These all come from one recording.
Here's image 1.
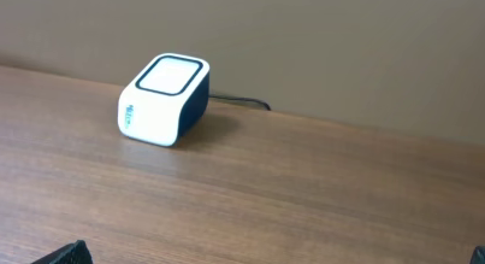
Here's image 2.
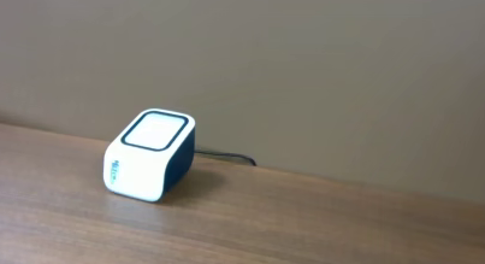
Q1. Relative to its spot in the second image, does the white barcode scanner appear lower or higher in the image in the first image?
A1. higher

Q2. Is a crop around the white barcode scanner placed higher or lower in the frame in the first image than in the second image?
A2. higher

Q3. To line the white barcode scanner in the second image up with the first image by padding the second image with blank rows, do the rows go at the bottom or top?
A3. bottom

